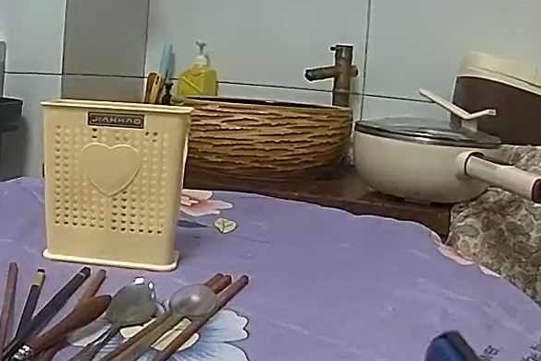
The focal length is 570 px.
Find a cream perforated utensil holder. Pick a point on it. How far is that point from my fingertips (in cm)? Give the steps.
Where the fingertips would meet: at (203, 335), depth ≈ 12.9 cm
Cream perforated utensil holder: at (115, 157), depth ≈ 52.0 cm
Ahead = object depth - fingertip depth = 52.0 - 12.9 = 39.1 cm
Right of the fingertips ≈ -7.9 cm
Down from the fingertips ≈ -5.8 cm
Straight-line distance = √(ahead² + right² + down²) = √(39.1² + (-7.9)² + (-5.8)²) = 40.3 cm
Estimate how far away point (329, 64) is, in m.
1.369
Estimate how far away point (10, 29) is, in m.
1.195
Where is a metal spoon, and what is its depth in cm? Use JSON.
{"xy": [135, 306], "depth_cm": 41.8}
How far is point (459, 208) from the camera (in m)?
0.901
